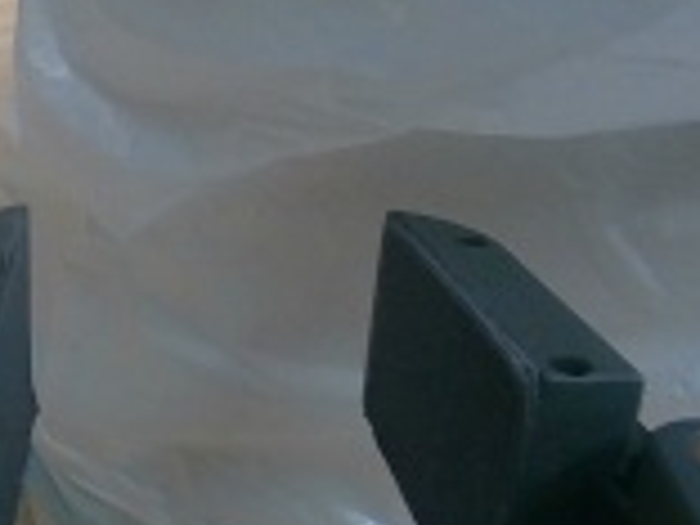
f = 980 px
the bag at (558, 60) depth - 0.09 meters.
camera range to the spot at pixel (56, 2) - 0.12 meters.
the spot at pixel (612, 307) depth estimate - 0.12 meters.
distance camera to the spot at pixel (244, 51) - 0.11 meters.
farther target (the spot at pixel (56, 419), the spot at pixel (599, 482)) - The spot at pixel (56, 419).
